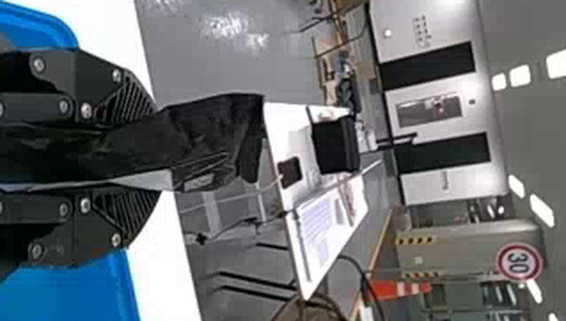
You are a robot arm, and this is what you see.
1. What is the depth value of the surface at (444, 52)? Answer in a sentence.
From the lens, the surface at (444, 52) is about 8.15 meters away.
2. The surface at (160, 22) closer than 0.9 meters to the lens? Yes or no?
no
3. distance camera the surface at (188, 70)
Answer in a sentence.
Relative to the camera, the surface at (188, 70) sits at a depth of 2.16 meters.
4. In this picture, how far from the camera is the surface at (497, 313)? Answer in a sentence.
As far as I can tell, the surface at (497, 313) is 9.00 meters from the camera.
